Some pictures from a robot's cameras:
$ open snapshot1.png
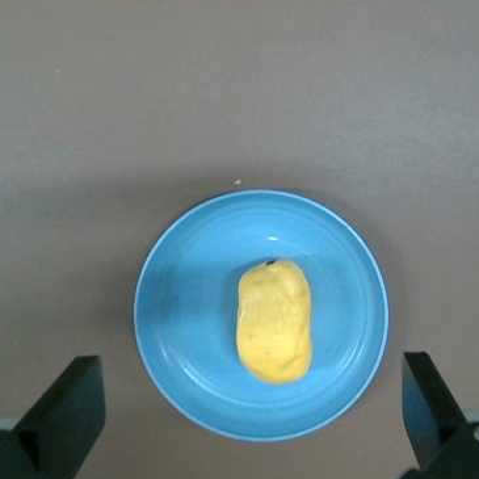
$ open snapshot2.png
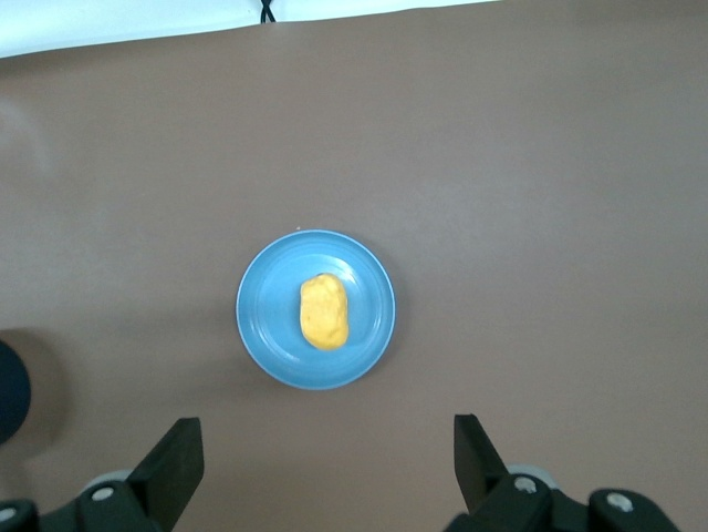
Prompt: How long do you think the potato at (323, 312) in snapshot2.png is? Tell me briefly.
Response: My estimate is 9.1 centimeters.

